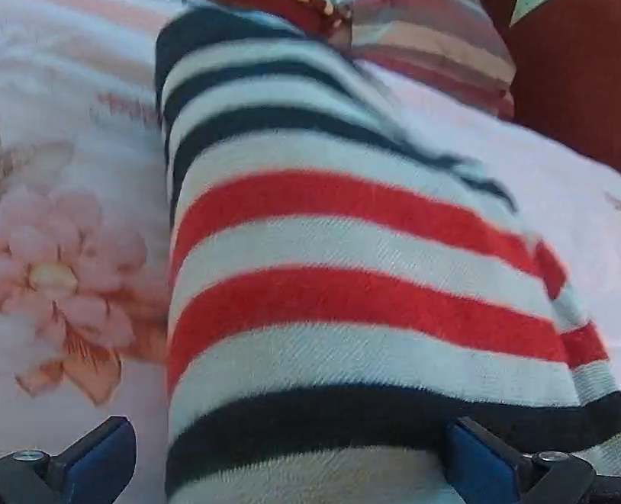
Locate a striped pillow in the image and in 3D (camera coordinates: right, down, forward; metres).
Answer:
[428,29], at (0.266, -0.504, 1.204)

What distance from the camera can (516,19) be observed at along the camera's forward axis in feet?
5.218

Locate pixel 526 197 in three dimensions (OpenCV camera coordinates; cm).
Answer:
(17.3, -4.5, 43.7)

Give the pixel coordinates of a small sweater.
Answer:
[352, 258]

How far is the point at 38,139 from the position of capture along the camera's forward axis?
0.741ft

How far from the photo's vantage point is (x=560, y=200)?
478 mm

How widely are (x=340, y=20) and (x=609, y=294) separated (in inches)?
40.18

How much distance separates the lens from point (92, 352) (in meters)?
0.175

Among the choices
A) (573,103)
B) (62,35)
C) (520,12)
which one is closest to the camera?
(62,35)

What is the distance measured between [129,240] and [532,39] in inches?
64.06

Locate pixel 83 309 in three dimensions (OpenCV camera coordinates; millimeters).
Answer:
(-78, 19, 185)

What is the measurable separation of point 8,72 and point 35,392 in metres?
0.173

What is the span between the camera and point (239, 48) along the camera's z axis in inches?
8.14

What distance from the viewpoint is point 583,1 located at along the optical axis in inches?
53.98

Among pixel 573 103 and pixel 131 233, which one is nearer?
pixel 131 233

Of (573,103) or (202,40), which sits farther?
(573,103)

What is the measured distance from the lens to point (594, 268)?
0.418 meters

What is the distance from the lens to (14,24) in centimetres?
27.0

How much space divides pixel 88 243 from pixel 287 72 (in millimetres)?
97

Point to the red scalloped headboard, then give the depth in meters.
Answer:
(589, 66), 1.342 meters
